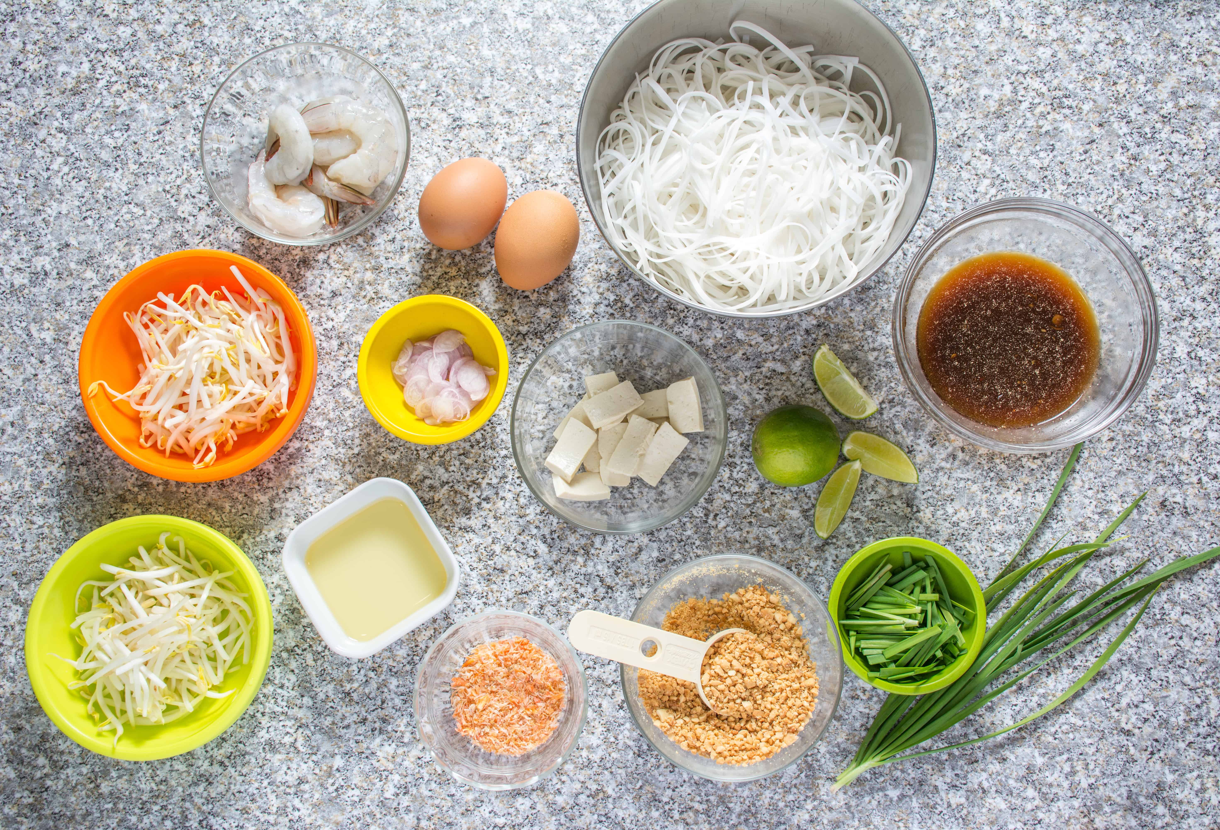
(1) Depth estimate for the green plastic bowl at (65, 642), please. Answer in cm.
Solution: 48.4 cm.
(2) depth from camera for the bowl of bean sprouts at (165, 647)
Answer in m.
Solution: I'd say 0.467 m.
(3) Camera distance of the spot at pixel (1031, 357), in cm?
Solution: The spot at pixel (1031, 357) sits about 48.5 cm away.
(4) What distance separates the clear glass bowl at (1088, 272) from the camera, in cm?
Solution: I'd estimate 49.9 cm.
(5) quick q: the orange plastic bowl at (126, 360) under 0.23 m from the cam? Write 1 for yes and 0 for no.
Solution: 0
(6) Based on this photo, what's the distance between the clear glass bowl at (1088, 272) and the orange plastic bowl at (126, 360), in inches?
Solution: It comes to 22.0 in.
